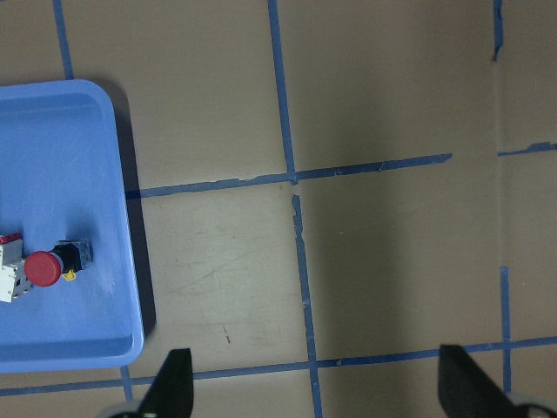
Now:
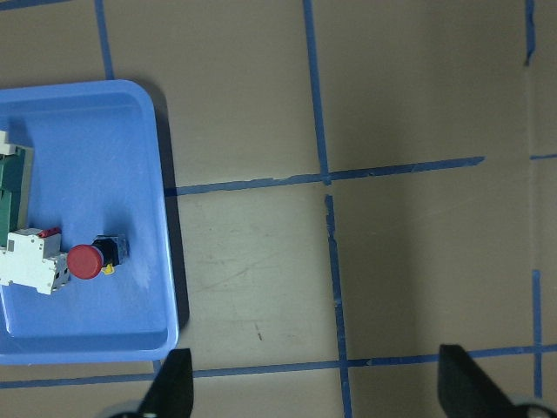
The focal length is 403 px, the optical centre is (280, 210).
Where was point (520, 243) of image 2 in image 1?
[488, 240]
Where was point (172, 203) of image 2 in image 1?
[136, 206]
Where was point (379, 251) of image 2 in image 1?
[348, 251]
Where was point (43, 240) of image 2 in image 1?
[2, 247]
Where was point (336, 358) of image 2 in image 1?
[306, 359]
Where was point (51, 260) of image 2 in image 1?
[11, 267]
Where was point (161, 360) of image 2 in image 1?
[129, 366]
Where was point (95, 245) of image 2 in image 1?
[54, 251]
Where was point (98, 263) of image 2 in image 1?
[57, 270]
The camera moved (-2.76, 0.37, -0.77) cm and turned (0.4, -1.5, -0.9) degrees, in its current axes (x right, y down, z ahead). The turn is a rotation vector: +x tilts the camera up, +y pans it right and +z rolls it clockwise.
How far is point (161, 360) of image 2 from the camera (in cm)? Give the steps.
Same point in image 1: (129, 366)
Lens distortion: small
With the camera's turn undone = (129, 366) rotated by (-0.4, 1.5, 0.9) degrees = (138, 365)
Parallax in x = 138 - 161 = -23 px
Pixels from centre = 138 - 280 = -142 px
Depth = (focal length × move right - pixels from centre × move ahead) / parallax = (403 × (-2.76) - (-142) × (-0.77)) / (-23) = (-1112.28 - 109.34) / (-23) = -1221.62 / (-23) = 53.1 cm
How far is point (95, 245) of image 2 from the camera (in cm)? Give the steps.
Same point in image 1: (54, 251)
Lens distortion: small
With the camera's turn undone = (54, 251) rotated by (-0.4, 1.5, 0.9) degrees = (67, 250)
Parallax in x = 67 - 95 = -28 px
Pixels from centre = 67 - 280 = -213 px
Depth = (focal length × move right - pixels from centre × move ahead) / parallax = (403 × (-2.76) - (-213) × (-0.77)) / (-28) = (-1112.28 - 164.01) / (-28) = -1276.29 / (-28) = 45.6 cm
